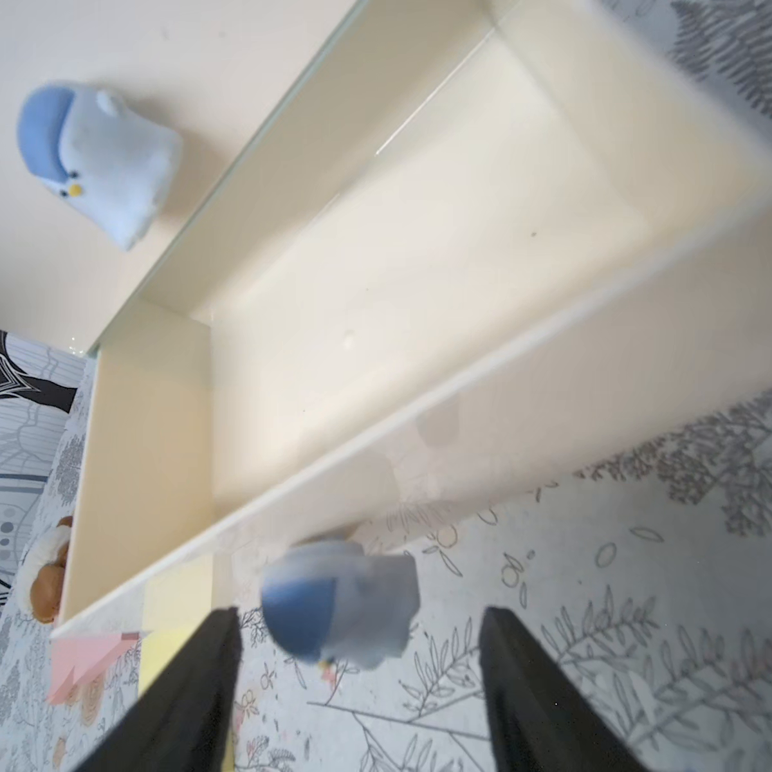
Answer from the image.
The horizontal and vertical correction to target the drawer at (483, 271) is 0.03 metres to the right and 0.06 metres up.
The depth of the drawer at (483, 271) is 0.12 metres.
